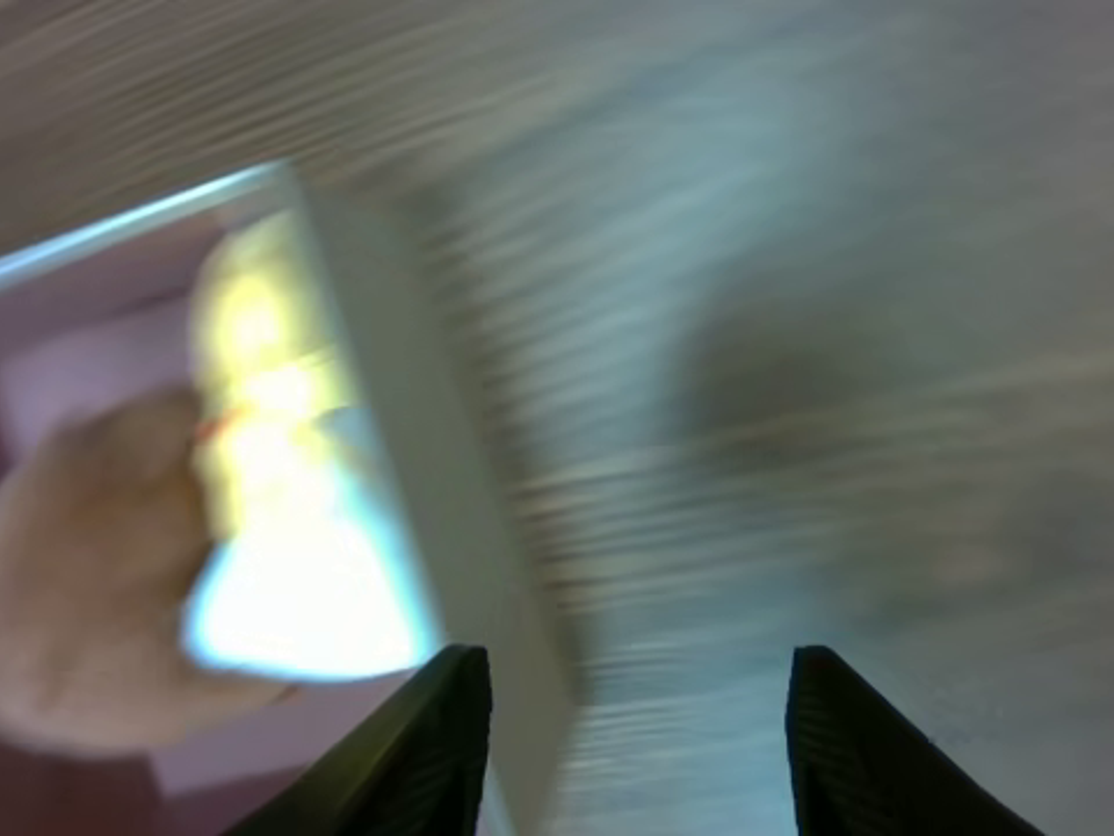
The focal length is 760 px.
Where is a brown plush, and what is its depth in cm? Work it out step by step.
Pixel: (87, 549)
Edge pixels: (46, 442), (144, 748)
Apparent size = √((144 − 46)² + (748 − 442)²) = 321 px
True size ≈ 9.8 cm
Depth = focal length × true size / apparent size = 760 × 9.8 / 321 = 23.2 cm
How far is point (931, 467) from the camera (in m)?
0.25
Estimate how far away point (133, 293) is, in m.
0.26
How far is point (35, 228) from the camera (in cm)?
27.3
